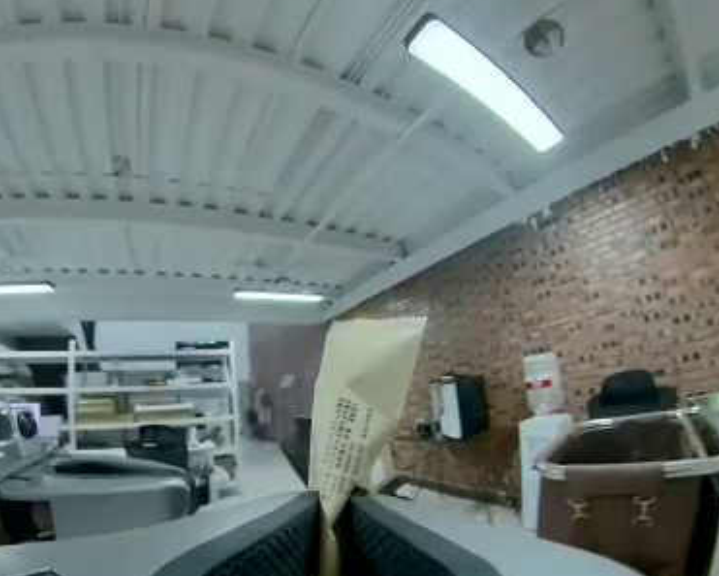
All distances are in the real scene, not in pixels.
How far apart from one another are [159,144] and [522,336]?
4918 millimetres

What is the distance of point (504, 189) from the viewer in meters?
3.894

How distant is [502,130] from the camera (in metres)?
3.327

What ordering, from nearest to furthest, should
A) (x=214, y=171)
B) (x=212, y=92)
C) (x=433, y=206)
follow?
(x=212, y=92) < (x=214, y=171) < (x=433, y=206)

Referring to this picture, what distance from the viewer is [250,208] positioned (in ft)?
13.972

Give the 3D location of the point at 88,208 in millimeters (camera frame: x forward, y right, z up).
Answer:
(3046, -3545, 1274)

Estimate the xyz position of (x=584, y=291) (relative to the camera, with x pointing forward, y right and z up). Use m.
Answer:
(3.058, 2.575, 0.058)

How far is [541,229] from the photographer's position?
3.595 meters

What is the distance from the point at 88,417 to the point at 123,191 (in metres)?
4.018

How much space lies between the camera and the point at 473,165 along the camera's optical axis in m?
3.478

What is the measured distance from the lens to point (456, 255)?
4696mm

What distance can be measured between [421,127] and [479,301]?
2468mm

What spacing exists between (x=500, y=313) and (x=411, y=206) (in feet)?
6.764

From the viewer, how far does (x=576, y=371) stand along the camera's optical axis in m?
2.966

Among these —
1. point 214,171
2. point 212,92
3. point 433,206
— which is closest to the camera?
point 212,92

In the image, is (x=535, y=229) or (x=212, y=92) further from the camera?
(x=535, y=229)

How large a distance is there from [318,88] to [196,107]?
4.230 feet

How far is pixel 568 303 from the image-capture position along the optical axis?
318.6 centimetres

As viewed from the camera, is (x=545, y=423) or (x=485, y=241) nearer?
(x=545, y=423)

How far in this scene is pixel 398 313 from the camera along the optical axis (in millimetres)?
5634

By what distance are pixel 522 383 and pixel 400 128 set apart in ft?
10.730

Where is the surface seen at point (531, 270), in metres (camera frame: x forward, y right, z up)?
(3.646, 2.216, 0.288)
